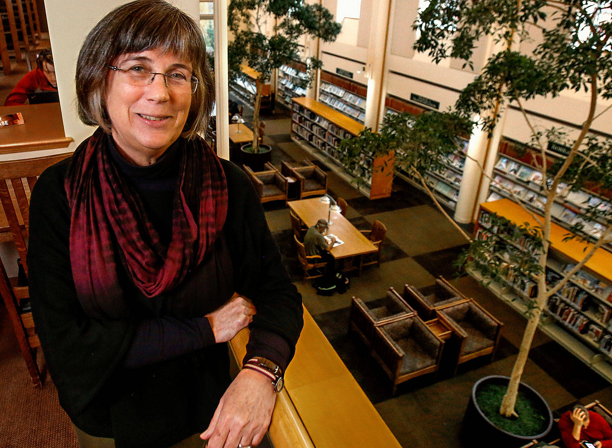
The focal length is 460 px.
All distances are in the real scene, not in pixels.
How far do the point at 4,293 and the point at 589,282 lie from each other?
255 inches

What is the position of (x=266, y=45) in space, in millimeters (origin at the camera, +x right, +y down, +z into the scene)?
(-932, -4280, 11150)

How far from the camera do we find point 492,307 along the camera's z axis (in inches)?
274

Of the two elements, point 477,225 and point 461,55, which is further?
point 477,225

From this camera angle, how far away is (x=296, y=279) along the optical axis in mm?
7375

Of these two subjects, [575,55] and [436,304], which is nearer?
[575,55]

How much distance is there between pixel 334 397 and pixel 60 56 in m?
2.90

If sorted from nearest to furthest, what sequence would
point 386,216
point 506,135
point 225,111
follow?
point 225,111 < point 506,135 < point 386,216

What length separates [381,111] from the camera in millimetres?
11496

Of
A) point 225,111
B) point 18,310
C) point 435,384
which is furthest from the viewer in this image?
point 435,384

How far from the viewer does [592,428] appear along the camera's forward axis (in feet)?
14.3

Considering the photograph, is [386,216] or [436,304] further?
[386,216]

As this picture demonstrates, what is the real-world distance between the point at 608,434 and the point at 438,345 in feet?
5.96

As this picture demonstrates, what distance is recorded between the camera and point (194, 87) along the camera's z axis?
4.19 feet

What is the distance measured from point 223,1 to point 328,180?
8148 millimetres

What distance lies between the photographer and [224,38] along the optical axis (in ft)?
11.8

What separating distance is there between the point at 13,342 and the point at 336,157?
9.38 metres

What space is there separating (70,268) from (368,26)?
12.0 metres

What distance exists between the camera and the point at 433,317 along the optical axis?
5.97 meters

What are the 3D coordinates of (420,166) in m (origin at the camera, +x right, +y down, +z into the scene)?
(1.11, -0.56, 4.40)

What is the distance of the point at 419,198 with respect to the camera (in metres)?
10.5

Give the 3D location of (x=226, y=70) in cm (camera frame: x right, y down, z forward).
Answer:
(-65, -127, 384)

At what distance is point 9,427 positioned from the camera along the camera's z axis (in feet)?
8.93
